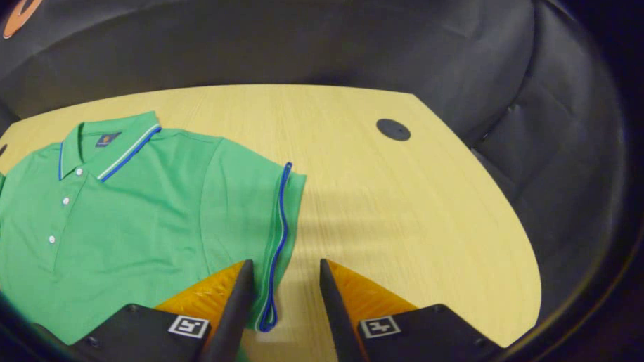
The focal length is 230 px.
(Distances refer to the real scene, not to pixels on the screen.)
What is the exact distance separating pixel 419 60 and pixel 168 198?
19.63 inches

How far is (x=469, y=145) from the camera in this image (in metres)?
0.614

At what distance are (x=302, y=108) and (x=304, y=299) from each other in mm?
280

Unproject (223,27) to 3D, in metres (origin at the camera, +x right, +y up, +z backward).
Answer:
(-0.139, 0.266, -0.239)

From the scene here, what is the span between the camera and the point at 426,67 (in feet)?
1.266

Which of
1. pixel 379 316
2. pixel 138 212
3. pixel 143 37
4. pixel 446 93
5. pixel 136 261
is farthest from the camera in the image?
pixel 446 93

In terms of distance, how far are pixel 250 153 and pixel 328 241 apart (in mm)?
133

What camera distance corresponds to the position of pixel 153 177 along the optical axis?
178mm

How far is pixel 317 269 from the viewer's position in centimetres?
15.6

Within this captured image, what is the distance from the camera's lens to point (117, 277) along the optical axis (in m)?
0.096

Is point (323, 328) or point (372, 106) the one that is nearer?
point (323, 328)

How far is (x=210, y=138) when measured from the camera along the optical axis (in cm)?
23.3

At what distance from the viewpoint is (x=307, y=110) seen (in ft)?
1.028

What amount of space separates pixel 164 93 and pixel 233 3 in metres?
0.213

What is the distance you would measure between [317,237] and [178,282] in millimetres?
113

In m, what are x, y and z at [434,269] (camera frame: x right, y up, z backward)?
(0.103, -0.089, -0.167)

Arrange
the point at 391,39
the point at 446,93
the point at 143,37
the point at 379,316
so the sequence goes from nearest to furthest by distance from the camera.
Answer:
the point at 379,316 < the point at 143,37 < the point at 391,39 < the point at 446,93

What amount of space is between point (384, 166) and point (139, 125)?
32.0cm

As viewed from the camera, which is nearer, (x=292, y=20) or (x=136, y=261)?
(x=136, y=261)

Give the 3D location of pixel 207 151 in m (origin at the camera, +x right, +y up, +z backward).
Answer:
(-0.124, 0.036, -0.220)

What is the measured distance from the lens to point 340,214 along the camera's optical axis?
19.6cm

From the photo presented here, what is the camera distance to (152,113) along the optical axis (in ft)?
0.760

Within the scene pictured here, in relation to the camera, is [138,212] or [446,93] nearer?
[138,212]
